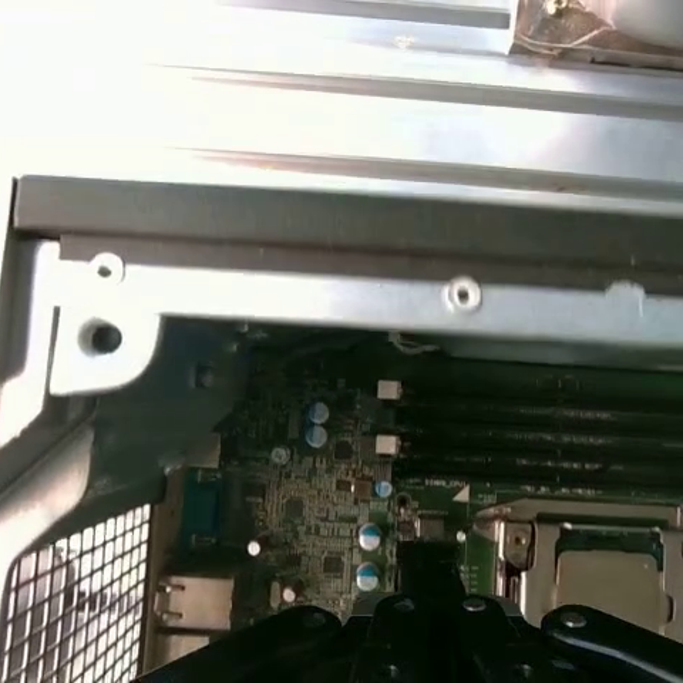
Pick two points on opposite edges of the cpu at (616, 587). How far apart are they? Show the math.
Real span ≈ 4.2 cm
Endpoints: (556, 581), (665, 593)
Span in pixels = √((665 - 556)² + (593 - 581)²) = 110 px
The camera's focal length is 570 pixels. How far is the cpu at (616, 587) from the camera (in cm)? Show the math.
Distance = focal length × real span / span in pixels = 570 × 4.2 / 110 = 21.8 cm
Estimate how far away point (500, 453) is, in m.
0.22
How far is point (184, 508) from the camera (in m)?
0.21
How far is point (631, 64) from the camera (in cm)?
26.5
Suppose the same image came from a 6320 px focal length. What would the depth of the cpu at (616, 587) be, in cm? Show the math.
Distance = focal length × real span / span in pixels = 6320 × 4.2 / 110 = 241.3 cm
